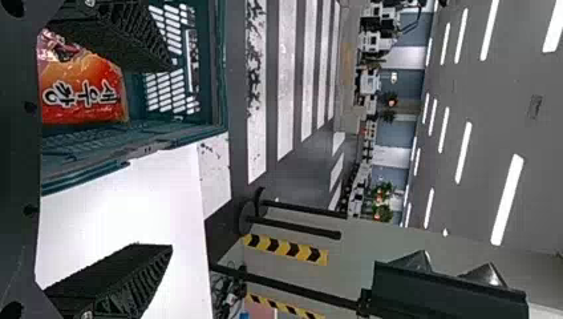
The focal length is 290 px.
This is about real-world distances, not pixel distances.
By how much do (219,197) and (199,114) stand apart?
6.059ft

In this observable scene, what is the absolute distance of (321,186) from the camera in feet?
20.074

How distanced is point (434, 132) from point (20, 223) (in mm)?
10139

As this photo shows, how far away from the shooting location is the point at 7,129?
11.3 cm

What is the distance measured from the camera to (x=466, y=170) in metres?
5.394

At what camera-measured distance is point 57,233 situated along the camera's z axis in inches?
14.64

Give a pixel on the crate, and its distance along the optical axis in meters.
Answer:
(218, 80), 0.409 meters

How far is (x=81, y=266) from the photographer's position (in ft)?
1.341

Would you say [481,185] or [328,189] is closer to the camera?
[481,185]

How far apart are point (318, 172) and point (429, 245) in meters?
3.033

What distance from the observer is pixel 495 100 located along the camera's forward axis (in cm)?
437.9

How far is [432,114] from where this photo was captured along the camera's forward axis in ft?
32.608

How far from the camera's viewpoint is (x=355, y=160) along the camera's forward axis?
12.868 m

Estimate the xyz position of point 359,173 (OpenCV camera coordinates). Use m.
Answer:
(3.149, 0.624, 11.712)

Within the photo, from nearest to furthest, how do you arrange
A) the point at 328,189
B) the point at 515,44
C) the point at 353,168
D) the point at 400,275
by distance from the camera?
the point at 400,275 < the point at 515,44 < the point at 328,189 < the point at 353,168

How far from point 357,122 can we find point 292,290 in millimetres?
5355

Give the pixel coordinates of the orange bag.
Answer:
[82,93]

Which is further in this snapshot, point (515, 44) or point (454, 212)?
point (454, 212)

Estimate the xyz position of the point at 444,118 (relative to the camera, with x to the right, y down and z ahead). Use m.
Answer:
(4.502, -1.086, 7.933)
